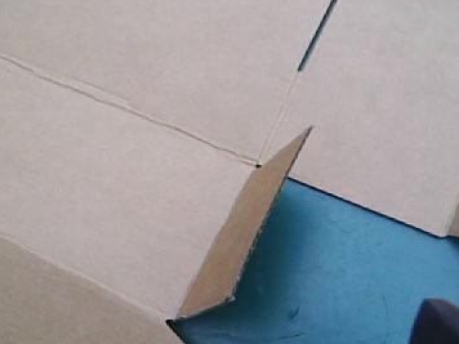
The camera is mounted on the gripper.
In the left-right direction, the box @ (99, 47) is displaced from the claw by 5.0 centimeters to the left.
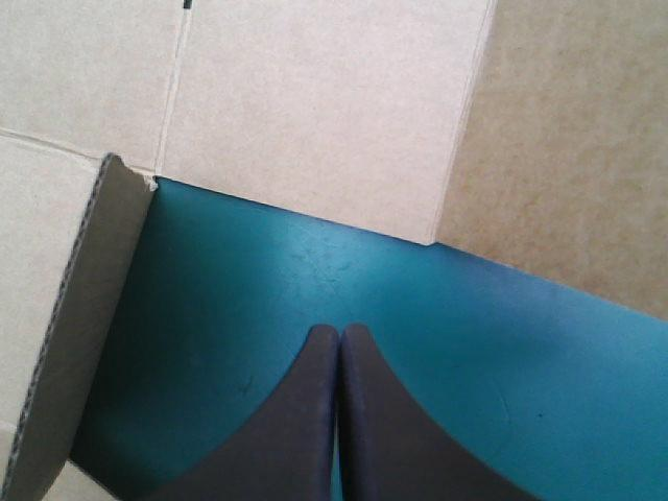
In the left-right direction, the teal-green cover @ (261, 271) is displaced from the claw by 2.7 centimeters to the left.
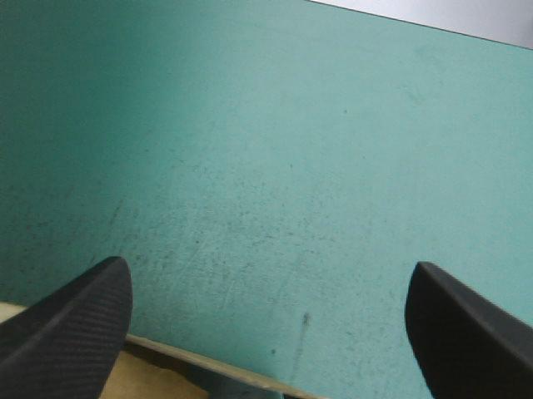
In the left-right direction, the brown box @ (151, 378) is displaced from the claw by 9.2 centimeters to the left.
